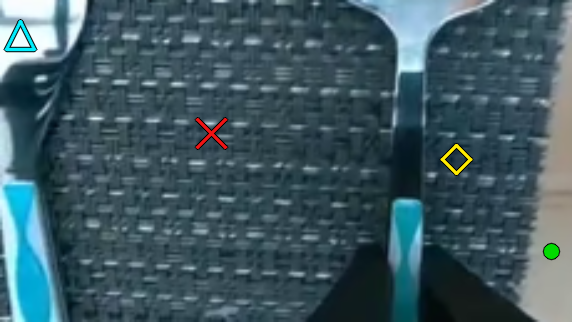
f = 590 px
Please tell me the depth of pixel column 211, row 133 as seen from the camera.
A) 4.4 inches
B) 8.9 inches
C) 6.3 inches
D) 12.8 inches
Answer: A)
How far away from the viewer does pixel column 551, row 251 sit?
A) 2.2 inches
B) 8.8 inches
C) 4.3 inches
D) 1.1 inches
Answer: C)
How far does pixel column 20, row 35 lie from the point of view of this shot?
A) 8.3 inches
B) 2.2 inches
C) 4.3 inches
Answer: C)
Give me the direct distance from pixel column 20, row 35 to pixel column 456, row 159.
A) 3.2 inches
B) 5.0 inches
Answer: A)
